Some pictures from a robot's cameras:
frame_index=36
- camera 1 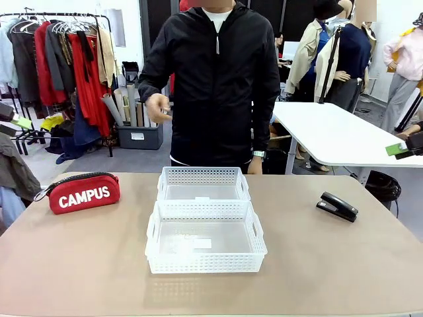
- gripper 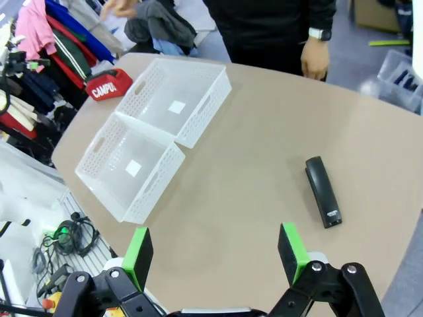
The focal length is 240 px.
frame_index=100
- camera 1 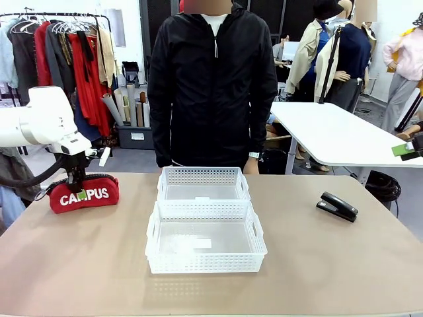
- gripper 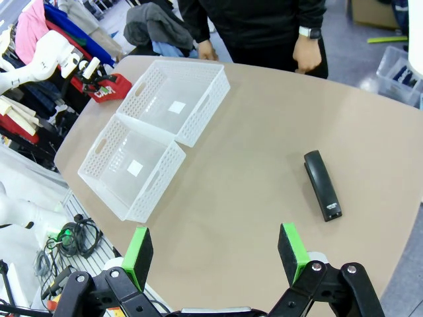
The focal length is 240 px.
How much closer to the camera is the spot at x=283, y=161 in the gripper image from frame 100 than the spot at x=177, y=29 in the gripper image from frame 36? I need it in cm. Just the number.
146.3
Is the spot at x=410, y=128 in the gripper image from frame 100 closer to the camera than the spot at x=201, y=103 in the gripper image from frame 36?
Yes.
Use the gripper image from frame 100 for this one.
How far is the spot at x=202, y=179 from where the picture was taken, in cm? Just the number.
52.5
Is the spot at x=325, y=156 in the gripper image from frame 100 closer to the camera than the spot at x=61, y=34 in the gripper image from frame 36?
Yes.
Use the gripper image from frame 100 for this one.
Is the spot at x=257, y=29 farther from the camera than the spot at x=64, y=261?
No.
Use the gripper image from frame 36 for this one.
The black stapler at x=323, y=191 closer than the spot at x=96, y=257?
Yes.
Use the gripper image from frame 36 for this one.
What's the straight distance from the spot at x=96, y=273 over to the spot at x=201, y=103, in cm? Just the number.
66.4
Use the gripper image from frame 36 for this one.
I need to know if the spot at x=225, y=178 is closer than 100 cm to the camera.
Yes.
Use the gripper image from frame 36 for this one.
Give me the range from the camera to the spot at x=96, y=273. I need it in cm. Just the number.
70.6
